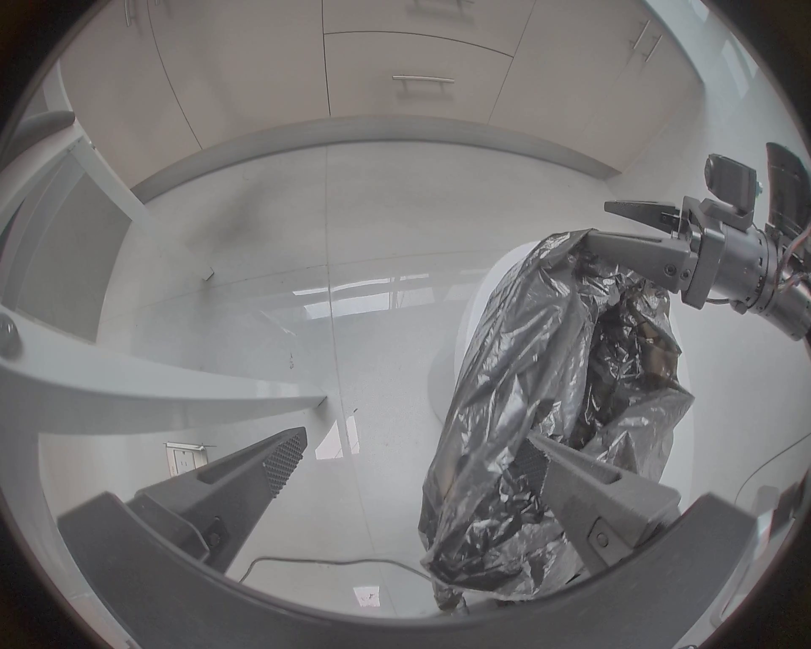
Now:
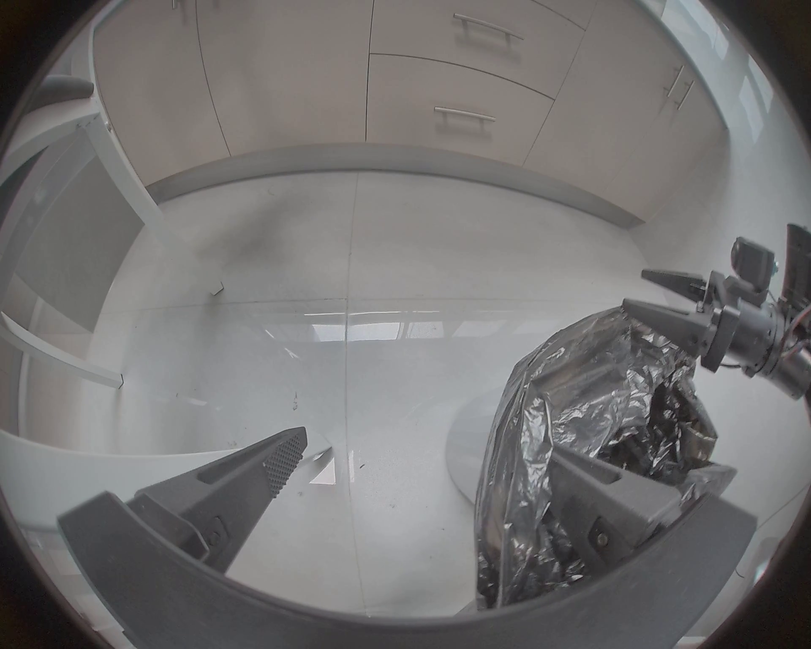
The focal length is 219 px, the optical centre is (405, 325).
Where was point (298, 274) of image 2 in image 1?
[280, 249]
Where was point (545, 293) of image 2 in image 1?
[516, 243]
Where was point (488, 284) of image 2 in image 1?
[459, 238]
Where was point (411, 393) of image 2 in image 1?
[393, 341]
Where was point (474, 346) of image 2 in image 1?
[448, 295]
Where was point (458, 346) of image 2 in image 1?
[433, 296]
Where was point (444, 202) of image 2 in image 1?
[413, 165]
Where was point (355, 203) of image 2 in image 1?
[326, 177]
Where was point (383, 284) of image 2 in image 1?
[359, 248]
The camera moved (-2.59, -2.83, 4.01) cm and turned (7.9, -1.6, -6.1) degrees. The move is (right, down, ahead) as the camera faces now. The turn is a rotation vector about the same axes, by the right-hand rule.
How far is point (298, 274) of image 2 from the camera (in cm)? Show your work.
Match in image 1: (280, 249)
Lens distortion: too large to triangulate
Depth: about 40.5 cm
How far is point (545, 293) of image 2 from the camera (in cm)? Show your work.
Match in image 1: (516, 243)
Lens distortion: too large to triangulate
Depth: about 46.4 cm
